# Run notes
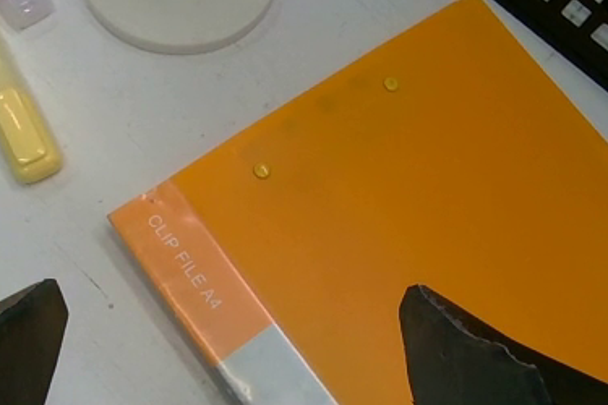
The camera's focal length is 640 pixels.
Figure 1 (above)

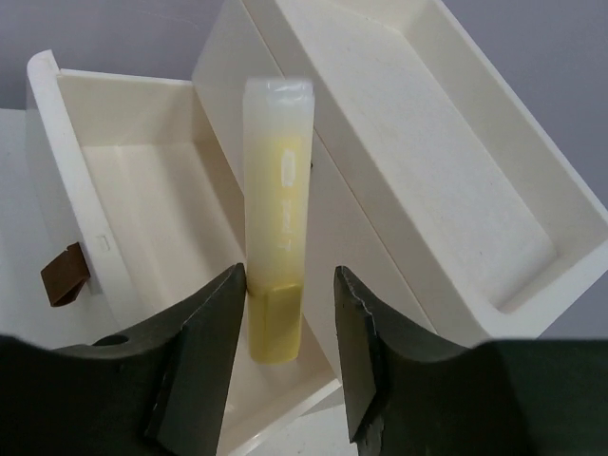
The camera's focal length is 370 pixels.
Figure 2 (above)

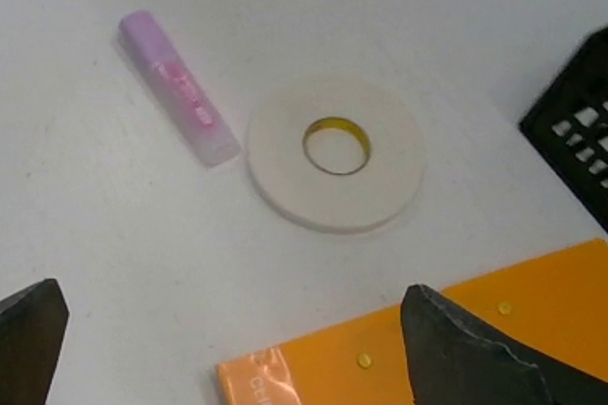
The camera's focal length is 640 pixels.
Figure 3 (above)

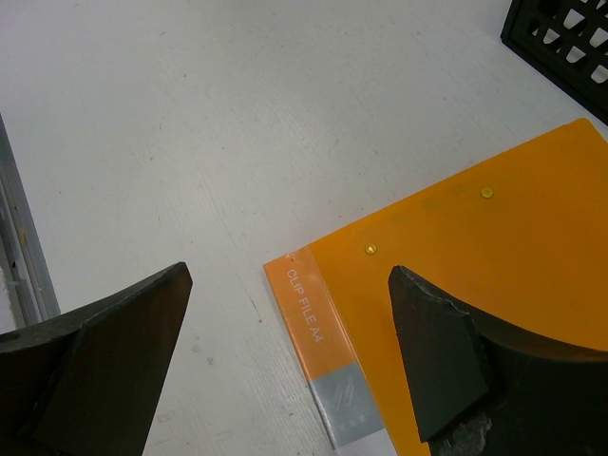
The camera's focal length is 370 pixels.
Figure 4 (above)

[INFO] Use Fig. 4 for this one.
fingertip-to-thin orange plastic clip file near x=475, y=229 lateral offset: 12 cm to the right
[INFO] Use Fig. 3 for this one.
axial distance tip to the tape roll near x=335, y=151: 20 cm
